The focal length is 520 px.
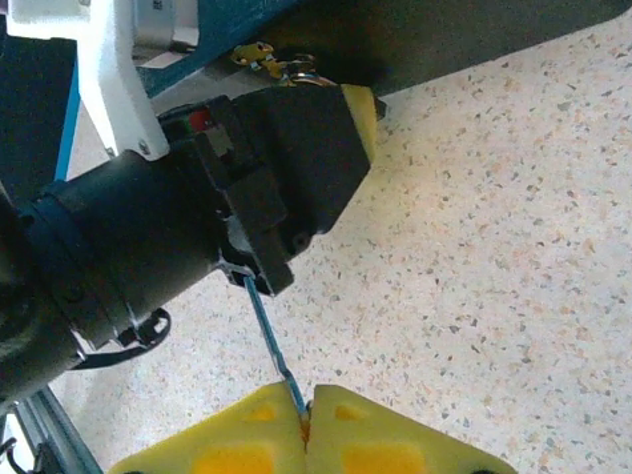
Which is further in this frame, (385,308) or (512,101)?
(385,308)

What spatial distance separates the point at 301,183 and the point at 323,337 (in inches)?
4.28

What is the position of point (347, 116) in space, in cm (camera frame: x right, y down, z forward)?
(1.3, -4.8, 20.8)

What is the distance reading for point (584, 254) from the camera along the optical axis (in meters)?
0.18

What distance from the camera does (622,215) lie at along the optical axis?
173mm

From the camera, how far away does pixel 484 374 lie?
0.20m

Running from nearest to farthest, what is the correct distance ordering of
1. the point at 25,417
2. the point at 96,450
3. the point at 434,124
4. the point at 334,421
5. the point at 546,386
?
the point at 334,421, the point at 546,386, the point at 434,124, the point at 96,450, the point at 25,417

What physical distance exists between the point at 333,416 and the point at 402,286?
0.16 metres

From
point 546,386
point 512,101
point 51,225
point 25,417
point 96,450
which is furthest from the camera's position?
point 25,417

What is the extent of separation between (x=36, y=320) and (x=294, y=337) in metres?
0.16

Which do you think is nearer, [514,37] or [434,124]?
[514,37]

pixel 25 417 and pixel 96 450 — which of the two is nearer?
pixel 96 450

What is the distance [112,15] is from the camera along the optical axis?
0.16 metres

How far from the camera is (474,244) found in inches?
8.36

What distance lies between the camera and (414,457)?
7.1 centimetres

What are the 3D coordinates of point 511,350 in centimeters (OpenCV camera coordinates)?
(7.2, 4.2, 19.6)

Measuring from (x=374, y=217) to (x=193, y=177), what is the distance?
10.6 centimetres

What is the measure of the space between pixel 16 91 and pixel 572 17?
75.4 cm

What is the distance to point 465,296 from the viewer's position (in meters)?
0.21

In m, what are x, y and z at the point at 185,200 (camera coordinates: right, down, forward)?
(-0.045, -0.013, 0.178)

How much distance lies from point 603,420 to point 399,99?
158 mm

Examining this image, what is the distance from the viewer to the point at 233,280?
0.646 ft

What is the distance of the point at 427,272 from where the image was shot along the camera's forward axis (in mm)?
228
